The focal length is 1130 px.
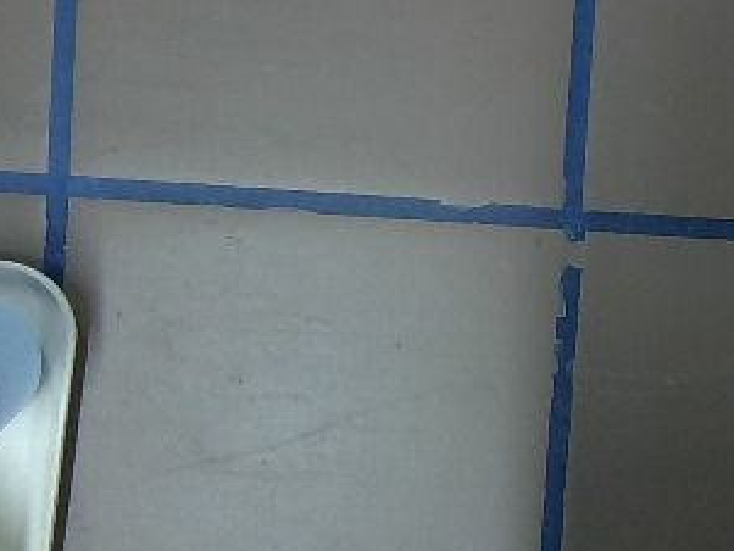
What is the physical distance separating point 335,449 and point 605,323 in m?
0.141

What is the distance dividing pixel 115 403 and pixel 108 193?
9.8 cm

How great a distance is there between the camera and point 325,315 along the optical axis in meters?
0.542

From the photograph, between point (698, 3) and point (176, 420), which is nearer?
point (698, 3)

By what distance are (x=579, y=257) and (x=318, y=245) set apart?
123mm

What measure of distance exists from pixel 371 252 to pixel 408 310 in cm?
3.3

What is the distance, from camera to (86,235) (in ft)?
1.801

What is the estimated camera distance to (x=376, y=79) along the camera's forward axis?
20.70 inches

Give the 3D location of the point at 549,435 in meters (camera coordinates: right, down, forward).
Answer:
(0.087, 0.076, 0.539)

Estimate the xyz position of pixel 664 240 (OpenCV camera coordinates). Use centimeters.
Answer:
(14.0, -1.6, 52.1)

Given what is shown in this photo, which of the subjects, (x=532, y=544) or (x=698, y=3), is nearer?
(x=698, y=3)

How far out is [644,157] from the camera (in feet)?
1.696

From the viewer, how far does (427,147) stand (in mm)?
527

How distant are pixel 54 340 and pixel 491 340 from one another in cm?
20.1

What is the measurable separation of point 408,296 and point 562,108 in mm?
114

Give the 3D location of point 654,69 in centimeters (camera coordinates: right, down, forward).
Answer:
(13.4, -9.6, 51.1)

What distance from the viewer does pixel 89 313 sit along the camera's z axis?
1.815 feet

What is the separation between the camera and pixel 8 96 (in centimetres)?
54.4

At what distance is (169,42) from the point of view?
0.534 meters

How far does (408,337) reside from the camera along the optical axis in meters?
0.540
